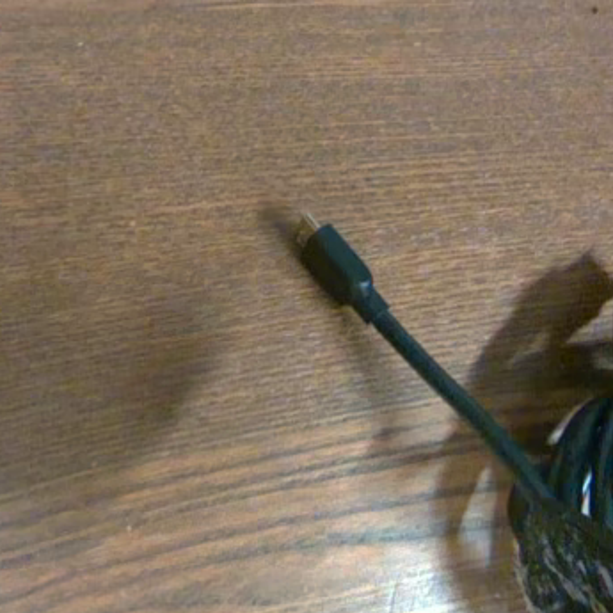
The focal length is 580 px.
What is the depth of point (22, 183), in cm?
15.8
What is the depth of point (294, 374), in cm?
16.1
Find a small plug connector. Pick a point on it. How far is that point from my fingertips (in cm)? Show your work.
Where the fingertips would meet: at (253, 525), depth ~ 9.5 cm
Small plug connector: at (338, 269), depth ~ 15.7 cm
Forward = object depth - fingertip depth = 15.7 - 9.5 = 6.2 cm
Right of the fingertips ~ 2.2 cm
Down from the fingertips ~ -4.8 cm
Distance = sqrt(forward**2 + right**2 + down**2) = sqrt(6.2**2 + 2.2**2 + (-4.8)**2) = 8.1 cm
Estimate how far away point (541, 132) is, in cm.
18.6
